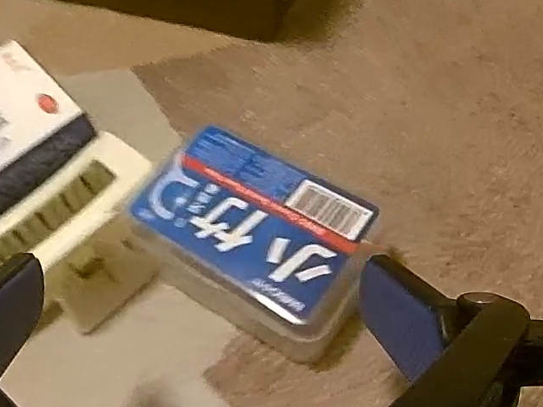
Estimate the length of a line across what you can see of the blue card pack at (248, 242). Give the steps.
Physical size ≈ 5.6 cm
Edge pixels: (211, 306), (294, 166)
Size in the image = sqrt((294 - 211)^2 + (306 - 166)^2) = 163 px
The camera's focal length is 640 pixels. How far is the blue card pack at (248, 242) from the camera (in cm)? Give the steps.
Distance from the camera = focal length * physical size / size in the image = 640 * 5.6 / 163 = 22.0 cm
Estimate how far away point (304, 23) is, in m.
0.315
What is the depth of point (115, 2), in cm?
33.8
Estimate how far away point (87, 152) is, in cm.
24.7
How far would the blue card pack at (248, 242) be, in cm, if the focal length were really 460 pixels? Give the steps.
Distance from the camera = focal length * physical size / size in the image = 460 * 5.6 / 163 = 15.8 cm
